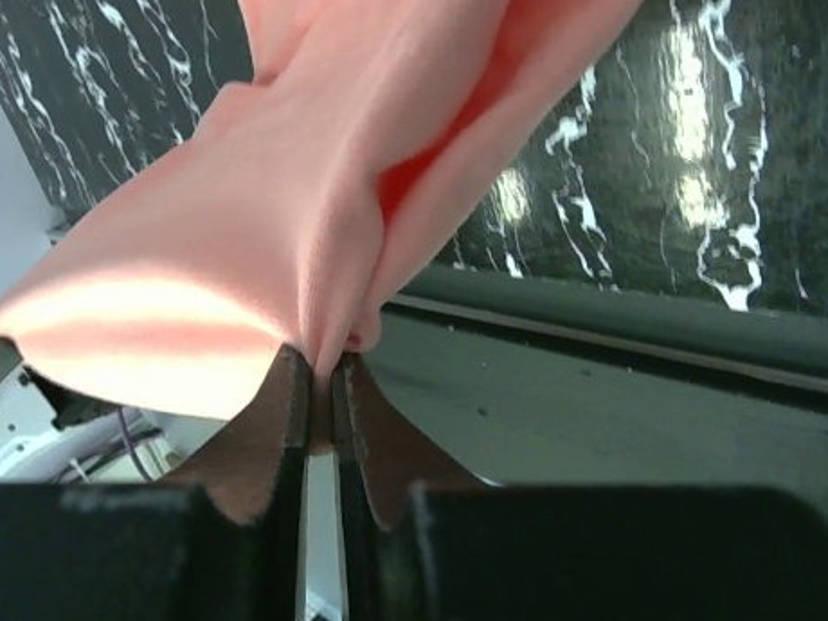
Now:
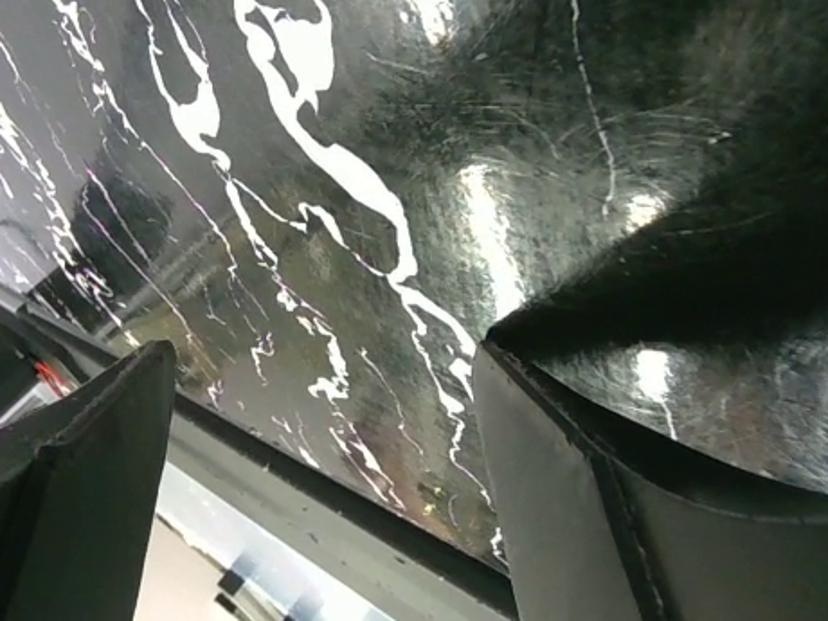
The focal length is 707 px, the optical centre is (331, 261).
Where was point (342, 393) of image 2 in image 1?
[582, 128]
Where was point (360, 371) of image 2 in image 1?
[609, 81]
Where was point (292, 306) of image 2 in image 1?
hidden
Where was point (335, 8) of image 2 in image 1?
out of view
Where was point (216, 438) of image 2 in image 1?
[400, 314]
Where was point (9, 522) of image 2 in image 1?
on the gripper
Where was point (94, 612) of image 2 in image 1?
on the gripper
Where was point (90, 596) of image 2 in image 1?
on the gripper
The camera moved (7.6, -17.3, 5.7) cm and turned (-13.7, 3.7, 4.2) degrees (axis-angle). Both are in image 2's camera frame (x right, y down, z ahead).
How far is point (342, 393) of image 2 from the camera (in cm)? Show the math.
In image 1: (582, 128)
Lens distortion: small
Without the rotation = (582, 128) rotated by (13.7, -3.7, -4.2) degrees = (532, -72)
Disparity in y = -72 - 393 = -465 px
Pixels from centre = -72 - 261 = -333 px
Depth = (focal length * move down - pixels from centre * move ahead) / disparity = (707 * (-17.3) - (-333) * 5.7) / (-465) = (-12231.1 - (-1898.1)) / (-465) = -10333 / (-465) = 22.2 cm
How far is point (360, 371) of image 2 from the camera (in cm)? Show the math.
In image 1: (609, 81)
Lens distortion: small
Without the rotation = (609, 81) rotated by (13.7, -3.7, -4.2) degrees = (561, -128)
Disparity in y = -128 - 371 = -499 px
Pixels from centre = -128 - 261 = -389 px
Depth = (focal length * move down - pixels from centre * move ahead) / disparity = (707 * (-17.3) - (-389) * 5.7) / (-499) = (-12231.1 - (-2217.3)) / (-499) = -10013.8 / (-499) = 20.1 cm
